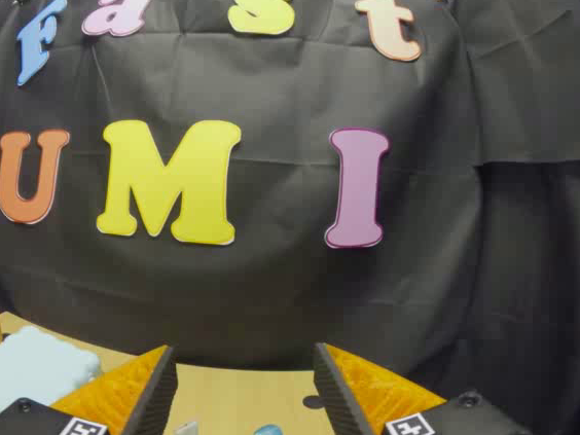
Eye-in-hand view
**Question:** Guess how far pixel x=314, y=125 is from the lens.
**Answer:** 75.4 centimeters.

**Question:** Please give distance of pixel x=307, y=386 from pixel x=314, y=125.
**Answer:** 72.0 centimeters.

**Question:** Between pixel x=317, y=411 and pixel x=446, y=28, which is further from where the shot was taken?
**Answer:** Pixel x=446, y=28.

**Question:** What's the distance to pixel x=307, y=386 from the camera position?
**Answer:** 69.5 centimeters.

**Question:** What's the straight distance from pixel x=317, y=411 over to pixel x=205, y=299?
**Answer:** 40.4 centimeters.

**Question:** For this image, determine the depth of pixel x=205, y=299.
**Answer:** 73.9 centimeters.

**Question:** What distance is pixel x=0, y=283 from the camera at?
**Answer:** 69.1 centimeters.

